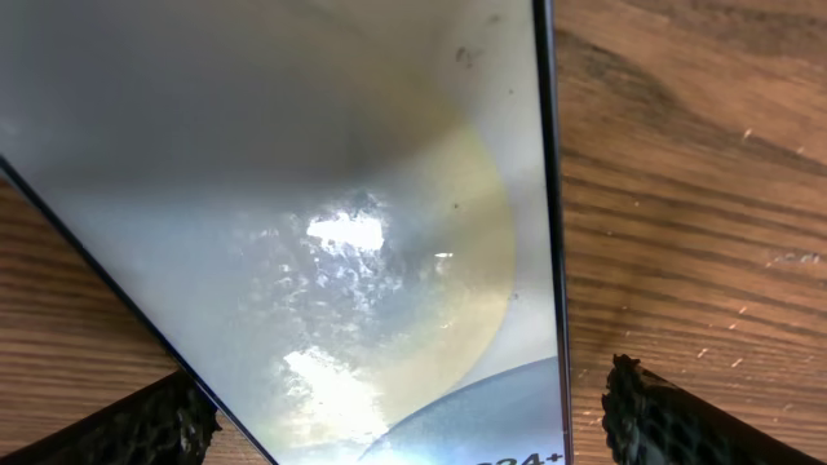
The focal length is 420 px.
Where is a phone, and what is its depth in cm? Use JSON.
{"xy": [282, 154], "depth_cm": 6.7}
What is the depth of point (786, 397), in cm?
12.0
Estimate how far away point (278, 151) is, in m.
0.067
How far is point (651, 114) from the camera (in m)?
0.068
